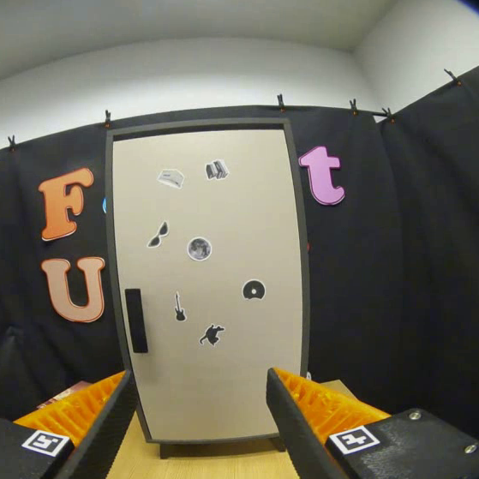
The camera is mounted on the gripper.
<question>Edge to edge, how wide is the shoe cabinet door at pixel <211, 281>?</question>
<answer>0.381 m.</answer>
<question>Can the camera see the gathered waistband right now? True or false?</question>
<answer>False.</answer>
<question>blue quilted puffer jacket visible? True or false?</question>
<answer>False.</answer>
